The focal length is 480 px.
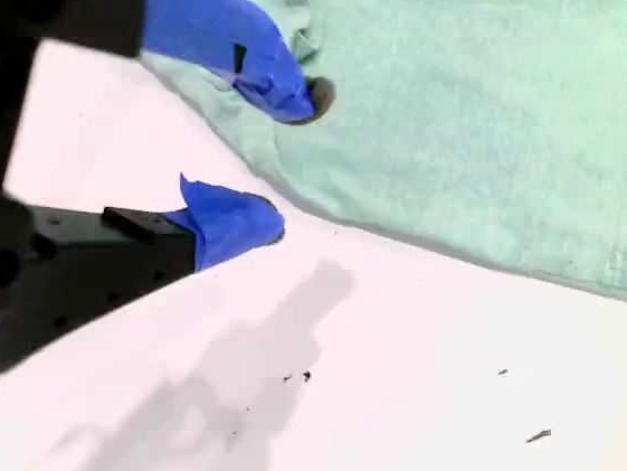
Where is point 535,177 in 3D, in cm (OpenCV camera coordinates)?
(8.3, -2.4, 17.8)

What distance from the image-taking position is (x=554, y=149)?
0.180 meters

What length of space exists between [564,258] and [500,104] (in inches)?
2.93

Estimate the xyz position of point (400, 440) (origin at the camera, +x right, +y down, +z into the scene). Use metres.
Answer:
(0.029, 0.073, 0.159)

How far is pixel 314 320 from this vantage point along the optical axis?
0.183 meters

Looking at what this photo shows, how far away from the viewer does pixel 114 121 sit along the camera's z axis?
0.256m

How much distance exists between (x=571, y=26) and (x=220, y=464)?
231 mm

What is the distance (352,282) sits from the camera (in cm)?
18.5

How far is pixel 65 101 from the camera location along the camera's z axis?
272 millimetres

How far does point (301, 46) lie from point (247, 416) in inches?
6.93

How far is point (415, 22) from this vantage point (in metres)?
0.222

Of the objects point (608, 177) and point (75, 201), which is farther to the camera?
point (75, 201)

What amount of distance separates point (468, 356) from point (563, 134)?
0.099 metres

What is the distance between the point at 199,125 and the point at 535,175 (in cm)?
15.6

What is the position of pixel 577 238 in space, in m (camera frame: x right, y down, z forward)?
(0.091, 0.001, 0.165)

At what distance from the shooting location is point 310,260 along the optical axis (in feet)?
0.633

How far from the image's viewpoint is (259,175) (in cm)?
21.6

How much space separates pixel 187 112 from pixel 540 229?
175mm

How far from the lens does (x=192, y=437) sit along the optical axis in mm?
179

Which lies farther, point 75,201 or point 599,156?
point 75,201
